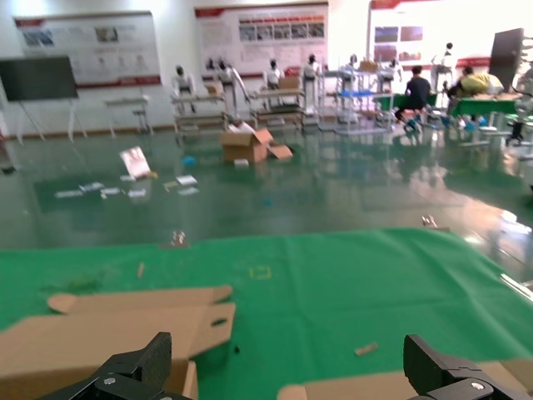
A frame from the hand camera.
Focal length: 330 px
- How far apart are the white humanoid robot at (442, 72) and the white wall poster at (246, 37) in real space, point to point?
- Roughly 3.933 m
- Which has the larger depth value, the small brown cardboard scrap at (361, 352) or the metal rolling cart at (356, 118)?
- The metal rolling cart
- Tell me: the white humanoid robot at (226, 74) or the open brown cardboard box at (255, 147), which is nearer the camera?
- The open brown cardboard box
